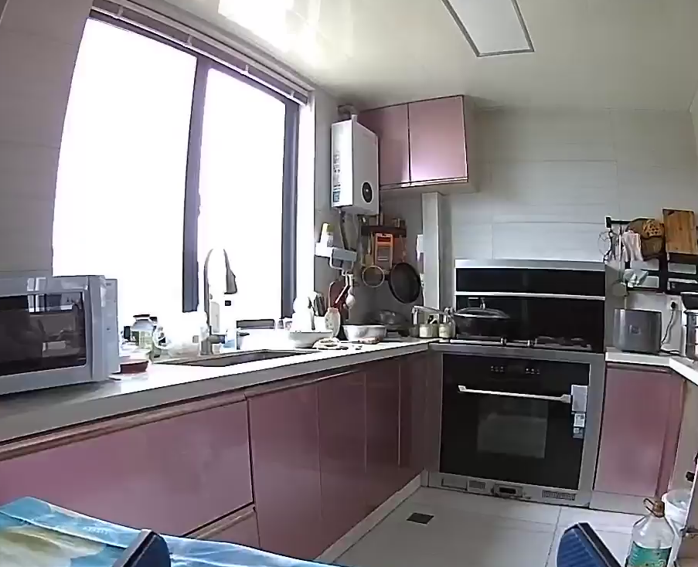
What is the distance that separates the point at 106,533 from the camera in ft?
1.39

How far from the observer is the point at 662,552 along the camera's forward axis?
117.8 centimetres

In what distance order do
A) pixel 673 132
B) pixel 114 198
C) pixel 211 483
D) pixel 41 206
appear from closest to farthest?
pixel 211 483, pixel 41 206, pixel 114 198, pixel 673 132

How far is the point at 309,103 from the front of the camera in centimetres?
266.1

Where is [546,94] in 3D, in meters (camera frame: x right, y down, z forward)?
(1.161, -1.220, 2.576)

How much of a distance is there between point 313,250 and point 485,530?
167.4 centimetres

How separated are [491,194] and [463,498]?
6.052 feet

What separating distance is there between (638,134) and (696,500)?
7.193 feet

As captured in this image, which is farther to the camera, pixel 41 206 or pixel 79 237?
pixel 79 237

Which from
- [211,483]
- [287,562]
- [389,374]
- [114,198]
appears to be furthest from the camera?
[389,374]

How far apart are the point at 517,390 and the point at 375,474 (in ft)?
2.75

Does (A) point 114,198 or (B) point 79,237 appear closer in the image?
(B) point 79,237

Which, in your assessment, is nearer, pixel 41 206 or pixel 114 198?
pixel 41 206

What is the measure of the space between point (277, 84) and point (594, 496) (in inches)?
105.95

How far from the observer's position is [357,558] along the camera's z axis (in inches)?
64.16

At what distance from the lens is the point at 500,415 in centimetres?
224.4

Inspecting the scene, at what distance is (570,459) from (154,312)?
2.03m

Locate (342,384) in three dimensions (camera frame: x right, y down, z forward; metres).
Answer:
(-0.025, 0.361, 1.679)

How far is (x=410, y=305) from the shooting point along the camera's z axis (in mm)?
3008

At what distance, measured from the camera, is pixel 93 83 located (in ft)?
5.00

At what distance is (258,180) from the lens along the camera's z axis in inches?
97.80

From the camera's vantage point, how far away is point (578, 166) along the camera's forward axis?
264.3cm

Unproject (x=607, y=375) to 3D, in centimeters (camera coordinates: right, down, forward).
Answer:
(122.3, 38.0, 198.5)
